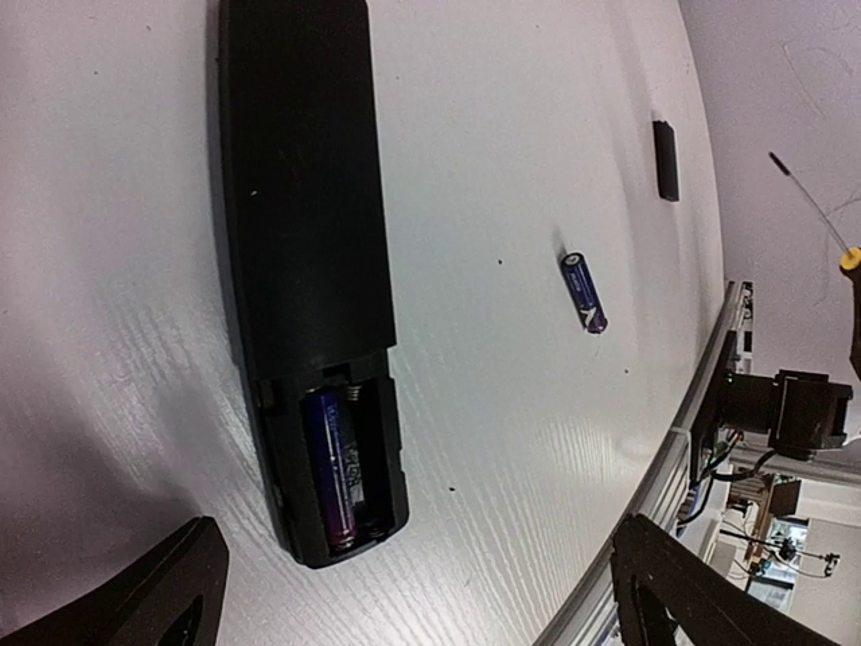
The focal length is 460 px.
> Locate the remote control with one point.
(303, 175)
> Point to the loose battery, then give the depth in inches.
(584, 291), 7.8 inches
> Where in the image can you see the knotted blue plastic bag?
I don't see any knotted blue plastic bag in this image.
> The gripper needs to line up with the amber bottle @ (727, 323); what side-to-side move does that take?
I don't see the amber bottle anywhere in the frame.
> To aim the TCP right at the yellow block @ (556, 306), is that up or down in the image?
There isn't a yellow block in this view.
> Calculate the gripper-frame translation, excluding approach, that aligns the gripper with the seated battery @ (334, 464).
Go 0.8 inches left and 0.3 inches up.
